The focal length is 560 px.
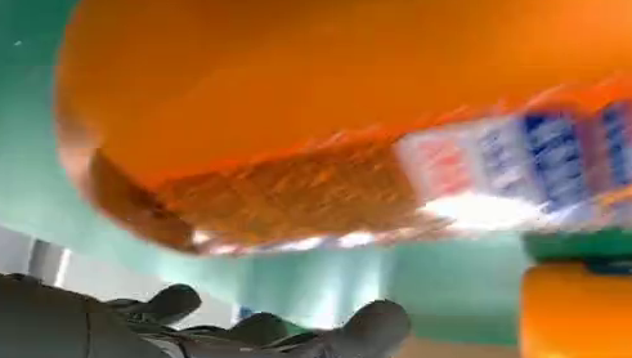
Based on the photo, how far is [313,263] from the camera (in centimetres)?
44.7

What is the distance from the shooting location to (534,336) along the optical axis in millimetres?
339

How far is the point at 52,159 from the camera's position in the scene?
0.966 feet

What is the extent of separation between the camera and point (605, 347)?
1.045 feet

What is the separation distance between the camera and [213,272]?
0.531 meters

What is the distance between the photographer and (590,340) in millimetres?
323

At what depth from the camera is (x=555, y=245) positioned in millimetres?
338

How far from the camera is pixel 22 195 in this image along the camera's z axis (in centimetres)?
36.1

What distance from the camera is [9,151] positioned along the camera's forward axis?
29.0cm
